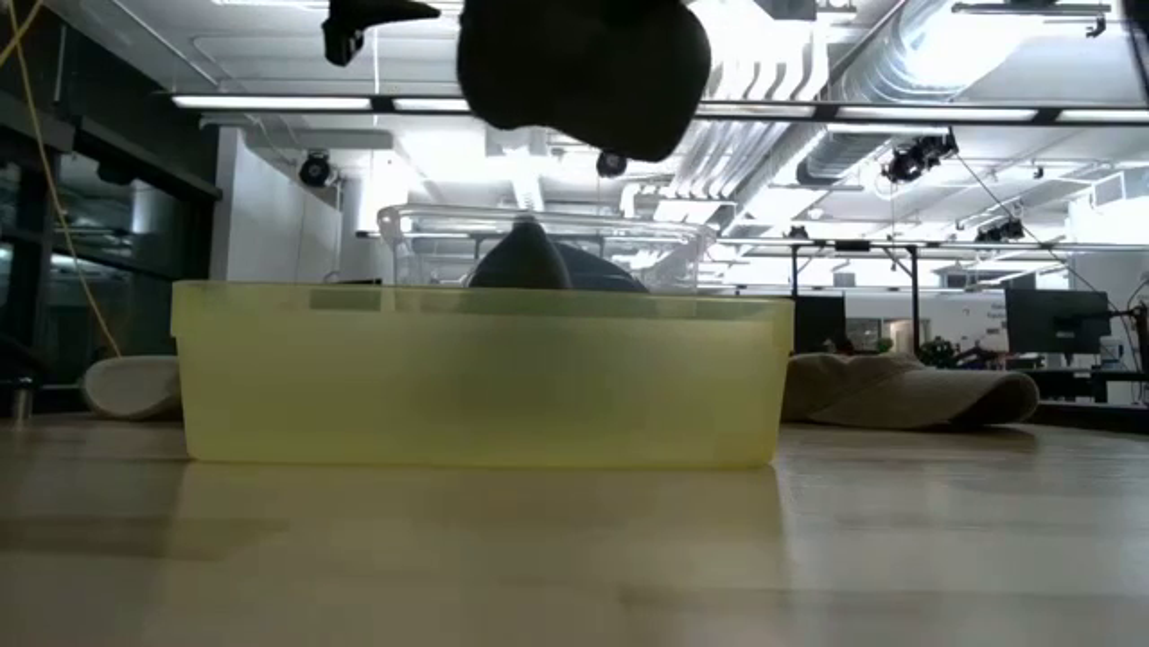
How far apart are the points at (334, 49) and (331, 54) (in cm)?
0.7
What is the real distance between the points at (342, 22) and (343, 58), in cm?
2.9
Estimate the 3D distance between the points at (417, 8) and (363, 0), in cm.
4.6
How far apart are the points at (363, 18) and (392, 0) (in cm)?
3.0
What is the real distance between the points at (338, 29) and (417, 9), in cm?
7.1
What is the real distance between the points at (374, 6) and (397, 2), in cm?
2.1
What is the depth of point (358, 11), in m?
0.500
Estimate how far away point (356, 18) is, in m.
0.503
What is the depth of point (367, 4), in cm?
50.0
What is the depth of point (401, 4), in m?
0.505
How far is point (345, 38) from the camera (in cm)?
51.4
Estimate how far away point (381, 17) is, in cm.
50.7
